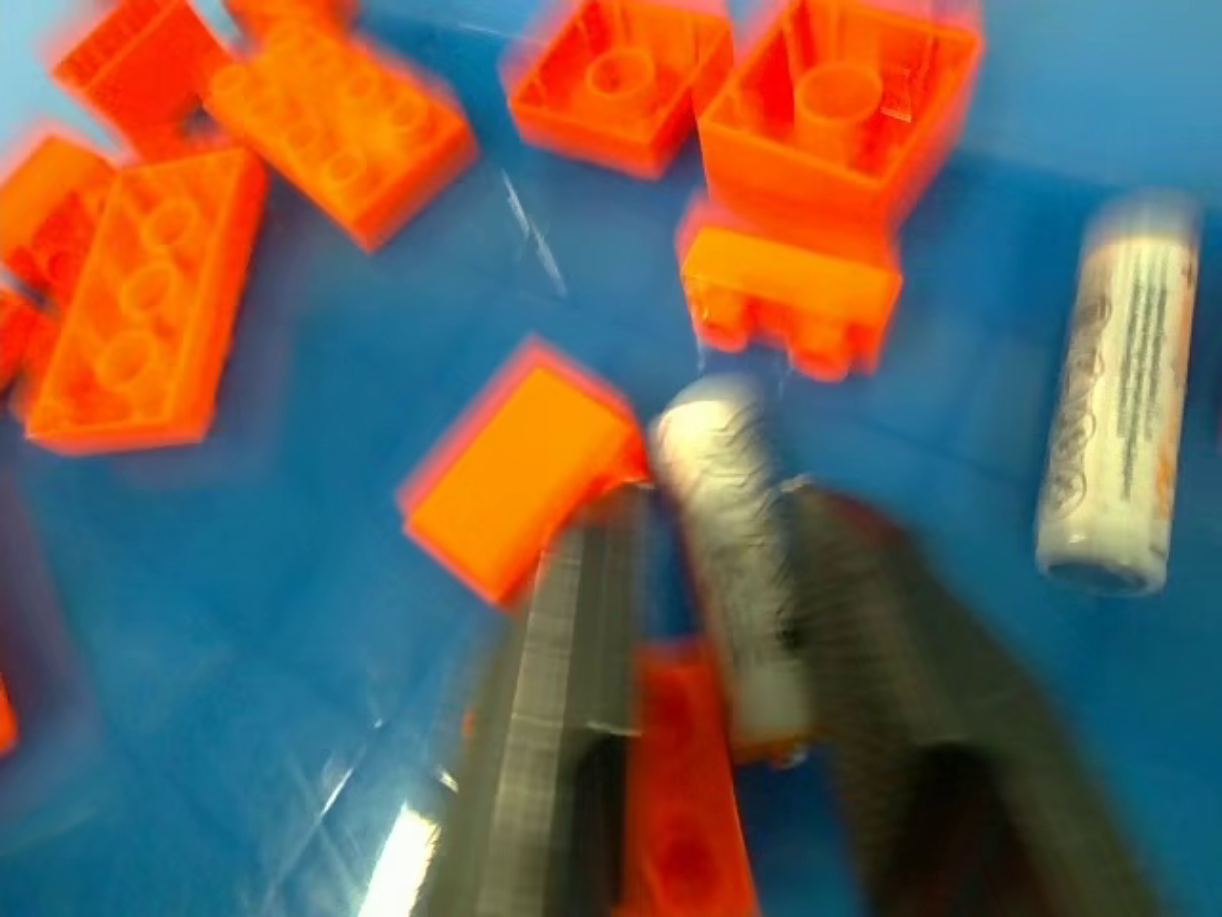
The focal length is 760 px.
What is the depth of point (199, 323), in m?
0.155
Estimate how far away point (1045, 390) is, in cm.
11.9
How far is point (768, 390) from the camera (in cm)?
12.9
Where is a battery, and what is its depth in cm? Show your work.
Location: (736, 556)
Edges: (693, 576), (784, 557)
Span in the image = sqrt((784 - 693)^2 + (576 - 557)^2) = 93 px
True span: about 1.3 cm
Depth = focal length * true span / span in the image = 760 * 1.3 / 93 = 10.6 cm
